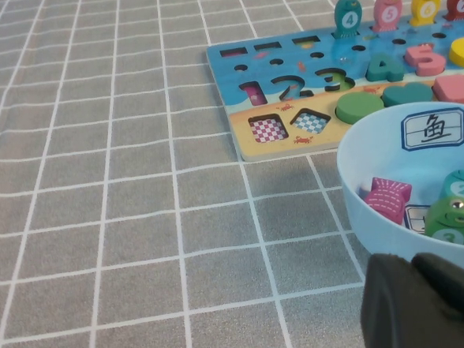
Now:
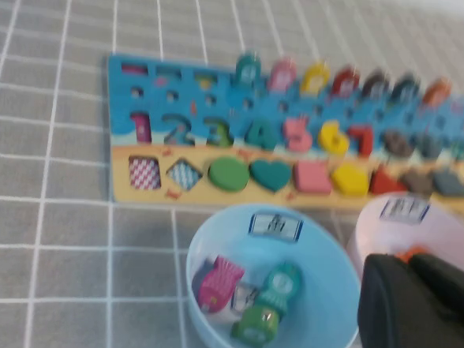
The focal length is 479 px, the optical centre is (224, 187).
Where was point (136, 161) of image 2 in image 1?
[256, 123]
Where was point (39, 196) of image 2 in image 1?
[170, 170]
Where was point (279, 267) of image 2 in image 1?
[454, 176]
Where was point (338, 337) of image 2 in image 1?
out of view
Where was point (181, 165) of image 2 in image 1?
[305, 116]
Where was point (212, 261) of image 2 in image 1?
[368, 188]
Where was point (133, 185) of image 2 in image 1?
[259, 142]
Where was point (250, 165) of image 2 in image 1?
[381, 96]
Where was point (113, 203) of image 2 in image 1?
[243, 161]
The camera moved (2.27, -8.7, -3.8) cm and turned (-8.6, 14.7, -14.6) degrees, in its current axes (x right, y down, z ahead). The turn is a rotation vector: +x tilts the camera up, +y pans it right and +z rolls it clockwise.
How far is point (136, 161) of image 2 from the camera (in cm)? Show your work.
Same point in image 1: (256, 123)
Lens distortion: small
Corrected for the turn = (256, 123) rotated by (8.6, -14.7, 14.6) degrees = (158, 42)
Disparity in y = 42 - 161 = -119 px
Pixels from centre = 42 - 187 = -145 px
Depth = (focal length * move down - pixels from centre * move ahead) / disparity = (479 * (-8.7) - (-145) * (-3.8)) / (-119) = (-4167.3 - 551) / (-119) = -4718.3 / (-119) = 39.6 cm
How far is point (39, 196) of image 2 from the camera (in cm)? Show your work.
Same point in image 1: (170, 170)
Lens distortion: small
Corrected for the turn = (170, 170) rotated by (8.6, -14.7, 14.6) degrees = (54, 63)
Disparity in y = 63 - 196 = -133 px
Pixels from centre = 63 - 187 = -124 px
Depth = (focal length * move down - pixels from centre * move ahead) / disparity = (479 * (-8.7) - (-124) * (-3.8)) / (-133) = (-4167.3 - 471.2) / (-133) = -4638.5 / (-133) = 34.9 cm
